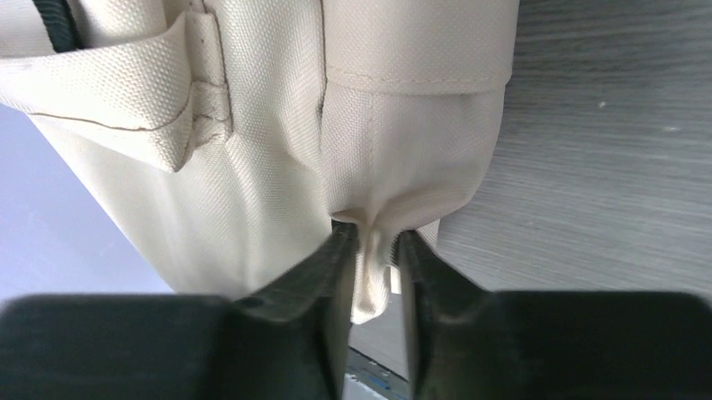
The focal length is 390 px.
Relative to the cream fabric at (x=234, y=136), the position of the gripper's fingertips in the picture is lower.
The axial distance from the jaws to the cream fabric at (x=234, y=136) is 1.9 centimeters.
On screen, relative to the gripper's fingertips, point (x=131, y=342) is lower.
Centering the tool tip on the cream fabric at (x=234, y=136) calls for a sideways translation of 5.0 centimeters left.
